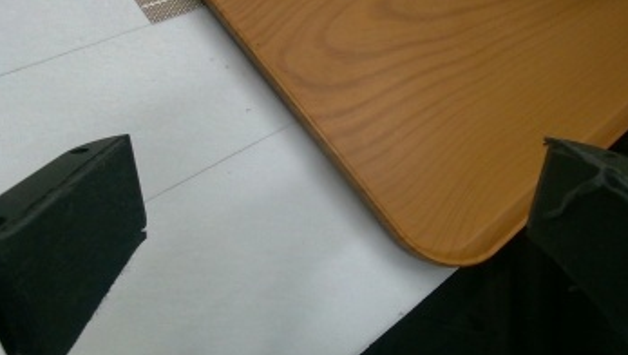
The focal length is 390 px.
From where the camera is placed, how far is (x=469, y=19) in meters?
0.262

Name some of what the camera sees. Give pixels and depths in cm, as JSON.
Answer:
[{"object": "tray", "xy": [433, 78], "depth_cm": 23.3}]

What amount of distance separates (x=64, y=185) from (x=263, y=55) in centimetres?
16.7

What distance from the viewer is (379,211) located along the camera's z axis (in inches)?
7.26

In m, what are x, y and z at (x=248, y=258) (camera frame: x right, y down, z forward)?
(-0.029, 0.035, 0.171)

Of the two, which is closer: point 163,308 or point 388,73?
point 163,308

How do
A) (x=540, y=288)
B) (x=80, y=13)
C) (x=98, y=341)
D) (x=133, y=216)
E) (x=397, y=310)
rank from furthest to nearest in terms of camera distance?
1. (x=540, y=288)
2. (x=80, y=13)
3. (x=397, y=310)
4. (x=98, y=341)
5. (x=133, y=216)

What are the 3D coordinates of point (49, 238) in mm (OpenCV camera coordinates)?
(-41, 9, 60)

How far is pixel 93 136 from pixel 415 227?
158 millimetres

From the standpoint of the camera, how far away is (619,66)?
27.2 cm

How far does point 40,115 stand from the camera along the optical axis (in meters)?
0.180

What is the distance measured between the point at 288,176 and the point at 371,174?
0.042 m

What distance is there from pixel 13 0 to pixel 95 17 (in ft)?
0.132

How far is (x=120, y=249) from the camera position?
0.258ft

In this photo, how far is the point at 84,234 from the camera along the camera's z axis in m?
0.068

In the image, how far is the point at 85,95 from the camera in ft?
0.621

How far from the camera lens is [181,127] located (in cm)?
19.2

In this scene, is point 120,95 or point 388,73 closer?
point 120,95
